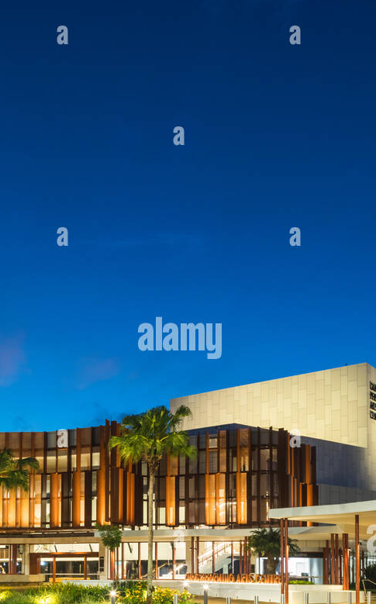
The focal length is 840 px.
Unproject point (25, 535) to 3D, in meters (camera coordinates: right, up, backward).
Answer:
(-14.46, -20.78, -73.33)

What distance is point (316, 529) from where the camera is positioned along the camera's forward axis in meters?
47.7

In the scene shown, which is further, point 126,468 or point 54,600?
point 126,468

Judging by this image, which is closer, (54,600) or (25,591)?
(54,600)

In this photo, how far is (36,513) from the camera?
74.6 metres

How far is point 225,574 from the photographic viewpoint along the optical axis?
58.1m

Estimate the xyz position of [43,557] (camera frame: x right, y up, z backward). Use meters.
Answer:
(-13.69, -24.13, -77.81)

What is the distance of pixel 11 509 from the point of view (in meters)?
74.1

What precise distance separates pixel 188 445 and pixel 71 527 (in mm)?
33071

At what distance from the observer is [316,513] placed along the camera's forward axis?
1475 inches

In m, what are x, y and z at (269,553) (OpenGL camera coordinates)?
(5.18, -16.00, -52.51)

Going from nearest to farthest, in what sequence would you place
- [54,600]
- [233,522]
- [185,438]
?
[54,600] < [185,438] < [233,522]

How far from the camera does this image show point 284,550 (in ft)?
131

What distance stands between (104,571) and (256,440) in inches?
694

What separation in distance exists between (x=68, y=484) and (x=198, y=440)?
12.6 meters

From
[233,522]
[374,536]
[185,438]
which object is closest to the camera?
[185,438]

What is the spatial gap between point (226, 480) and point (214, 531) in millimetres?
5770

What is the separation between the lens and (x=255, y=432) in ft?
232

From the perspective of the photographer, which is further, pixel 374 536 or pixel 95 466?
pixel 95 466

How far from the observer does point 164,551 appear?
7601 centimetres

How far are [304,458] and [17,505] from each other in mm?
25881

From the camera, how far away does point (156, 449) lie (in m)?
41.4

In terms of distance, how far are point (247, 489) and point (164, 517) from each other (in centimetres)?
847
